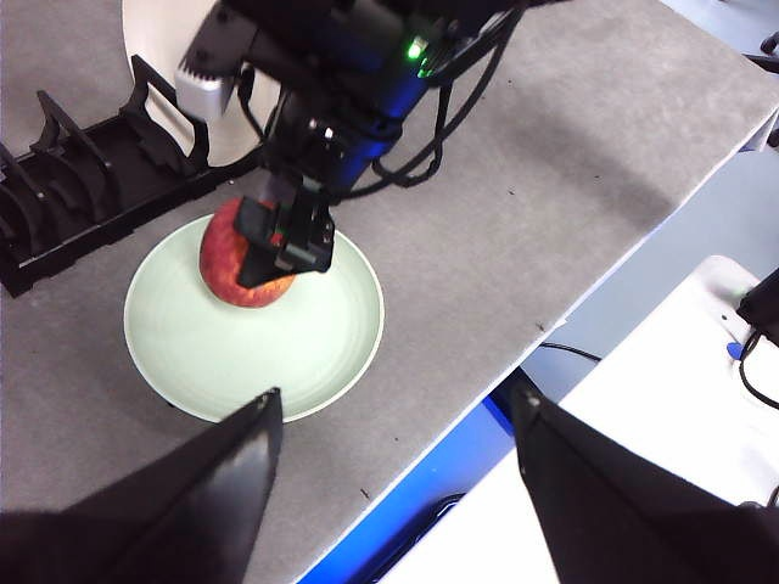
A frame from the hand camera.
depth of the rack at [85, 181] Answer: 18.6 inches
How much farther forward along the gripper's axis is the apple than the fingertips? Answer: 10.8 inches
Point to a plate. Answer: [318, 352]
